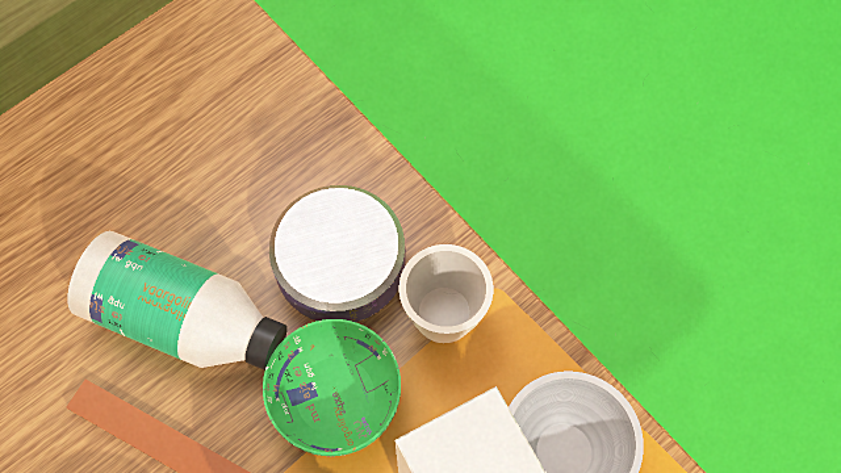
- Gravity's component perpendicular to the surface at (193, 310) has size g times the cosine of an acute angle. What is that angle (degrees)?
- approx. 8°
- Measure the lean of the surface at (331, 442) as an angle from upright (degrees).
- approx. 50°
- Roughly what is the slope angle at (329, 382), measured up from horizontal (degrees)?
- approx. 0°
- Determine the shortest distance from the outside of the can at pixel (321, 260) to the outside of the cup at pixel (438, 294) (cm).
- approx. 1 cm
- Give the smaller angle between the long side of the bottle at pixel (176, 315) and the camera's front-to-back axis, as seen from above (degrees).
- approx. 68°
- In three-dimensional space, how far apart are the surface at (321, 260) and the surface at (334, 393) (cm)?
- approx. 8 cm
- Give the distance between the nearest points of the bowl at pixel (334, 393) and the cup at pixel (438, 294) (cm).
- approx. 2 cm
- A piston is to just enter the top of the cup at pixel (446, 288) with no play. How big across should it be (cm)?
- approx. 5 cm
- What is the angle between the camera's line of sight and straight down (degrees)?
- approx. 22°
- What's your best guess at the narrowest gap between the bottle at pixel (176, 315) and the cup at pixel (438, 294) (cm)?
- approx. 7 cm
